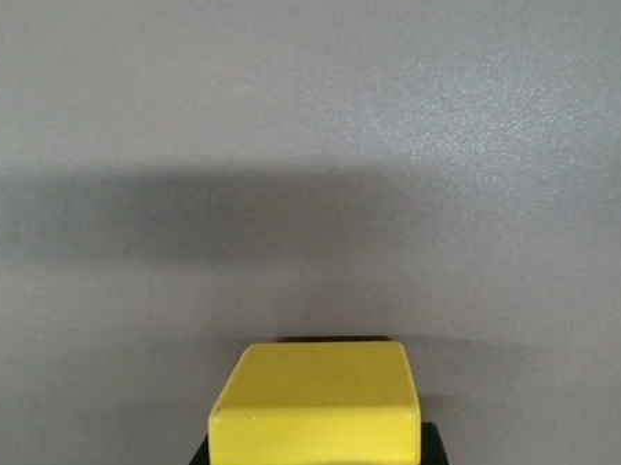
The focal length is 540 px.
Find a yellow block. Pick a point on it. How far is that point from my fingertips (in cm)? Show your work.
Where the fingertips would meet: pixel (322, 450), depth: about 16.4 cm
Yellow block: pixel (313, 425), depth: about 12.1 cm
Forward = object depth - fingertip depth = 12.1 - 16.4 = -4.3 cm
Right of the fingertips: about 0.1 cm
Down from the fingertips: about -2.1 cm
Straight-line distance = sqrt(forward^2 + right^2 + down^2) = sqrt((-4.3)^2 + 0.1^2 + (-2.1)^2) = 4.8 cm
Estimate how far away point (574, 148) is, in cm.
15.8
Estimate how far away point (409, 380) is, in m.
0.137
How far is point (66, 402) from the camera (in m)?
0.171
